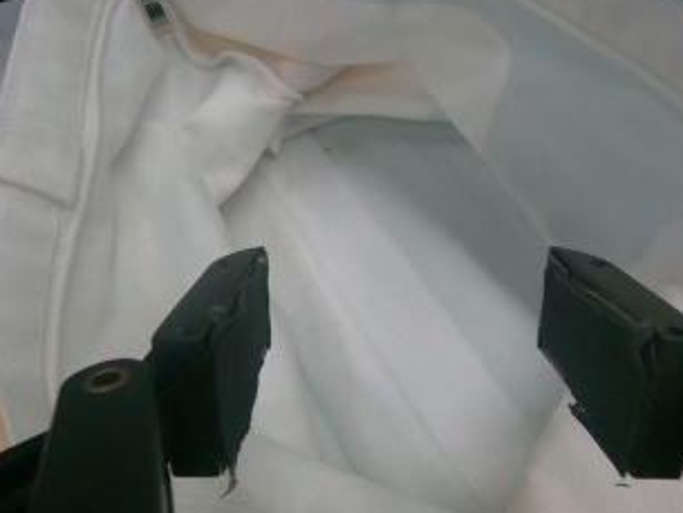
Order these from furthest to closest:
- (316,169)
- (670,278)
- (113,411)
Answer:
(316,169) → (670,278) → (113,411)

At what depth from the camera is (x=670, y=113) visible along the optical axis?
0.147 m

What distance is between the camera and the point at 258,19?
0.737 ft

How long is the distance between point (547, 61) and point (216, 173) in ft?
0.495

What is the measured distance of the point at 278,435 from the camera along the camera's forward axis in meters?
0.171

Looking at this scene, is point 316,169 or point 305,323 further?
point 316,169

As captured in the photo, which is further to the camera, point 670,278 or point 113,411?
point 670,278

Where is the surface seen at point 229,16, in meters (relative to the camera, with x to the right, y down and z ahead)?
(-0.052, -0.113, 0.230)

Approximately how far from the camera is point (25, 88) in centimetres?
16.8

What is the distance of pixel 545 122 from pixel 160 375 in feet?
0.605

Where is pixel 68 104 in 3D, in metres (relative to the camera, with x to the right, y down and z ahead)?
(-0.099, -0.055, 0.180)

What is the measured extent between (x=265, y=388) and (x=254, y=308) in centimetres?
9.7

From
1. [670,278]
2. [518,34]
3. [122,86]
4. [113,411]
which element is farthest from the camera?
[122,86]

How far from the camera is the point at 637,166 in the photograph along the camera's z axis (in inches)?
7.00

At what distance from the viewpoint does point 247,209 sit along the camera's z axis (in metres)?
0.257

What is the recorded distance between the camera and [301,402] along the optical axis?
180mm

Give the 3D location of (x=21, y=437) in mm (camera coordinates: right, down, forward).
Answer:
(-73, 41, 113)

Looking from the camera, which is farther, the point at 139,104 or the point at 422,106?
the point at 422,106

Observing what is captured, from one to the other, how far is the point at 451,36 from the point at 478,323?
12.4 cm

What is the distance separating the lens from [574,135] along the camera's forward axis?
0.626ft

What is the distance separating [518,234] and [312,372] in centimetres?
11.5

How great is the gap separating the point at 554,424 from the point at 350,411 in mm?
82

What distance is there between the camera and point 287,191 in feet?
0.855
